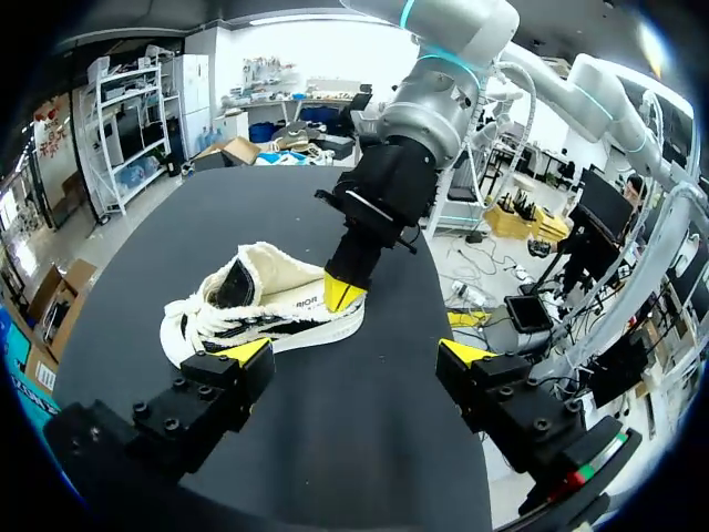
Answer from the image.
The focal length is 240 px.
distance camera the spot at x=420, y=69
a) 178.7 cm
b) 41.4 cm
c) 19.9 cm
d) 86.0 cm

c)

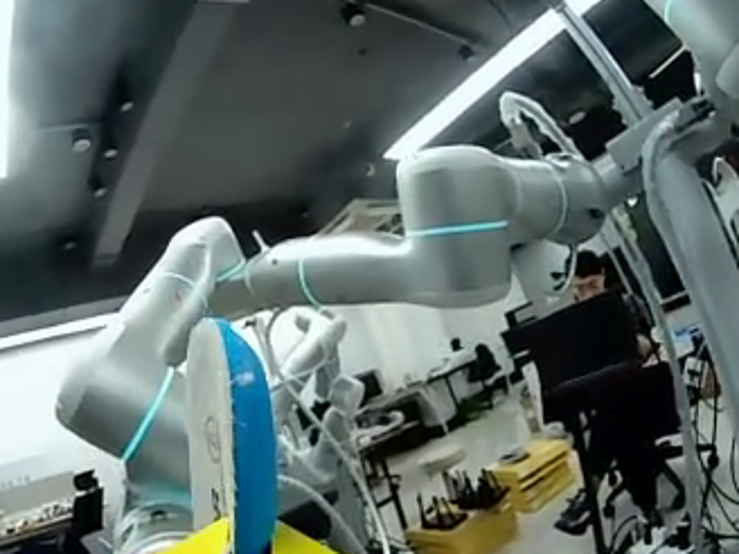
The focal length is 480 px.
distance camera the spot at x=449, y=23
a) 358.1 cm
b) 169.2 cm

a)

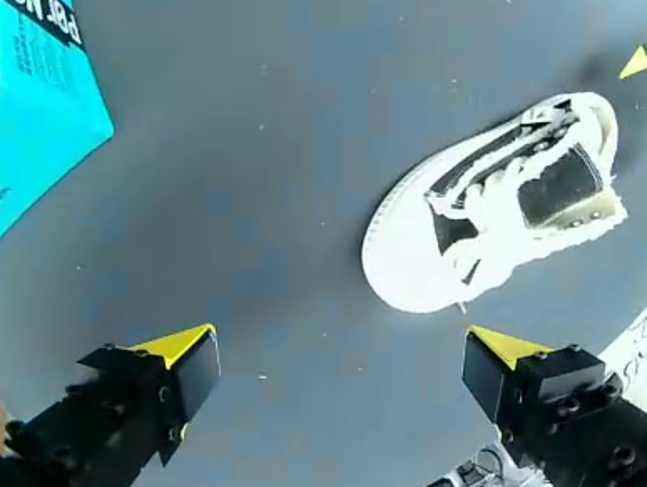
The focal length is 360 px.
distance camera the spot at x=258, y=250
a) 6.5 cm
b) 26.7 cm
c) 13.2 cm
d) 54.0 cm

b)

